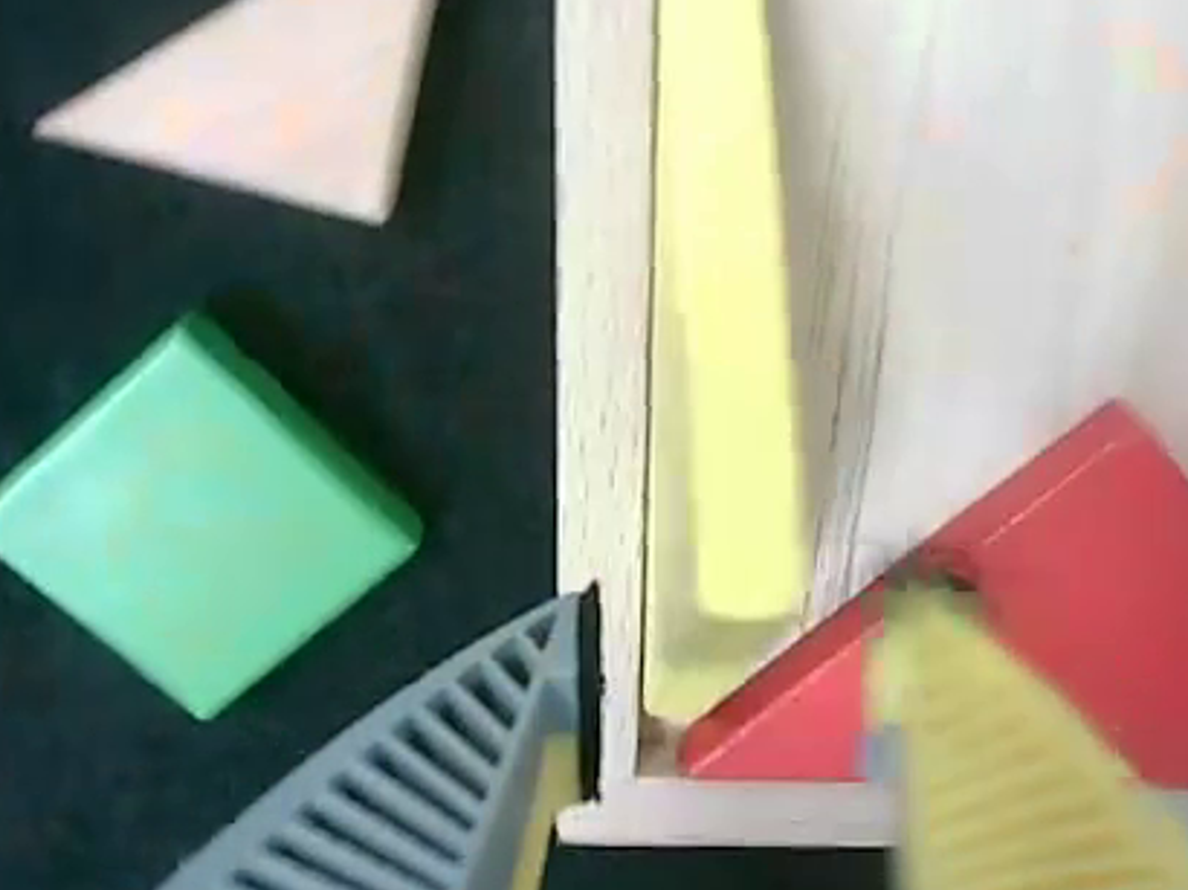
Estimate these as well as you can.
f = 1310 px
How wide is the green square where the fingers would close on it? Round it. Answer: around 3 centimeters
Calculate the distance from the red triangle at (1108, 569) to the tan triangle at (276, 97). Round it. Answer: around 10 centimeters
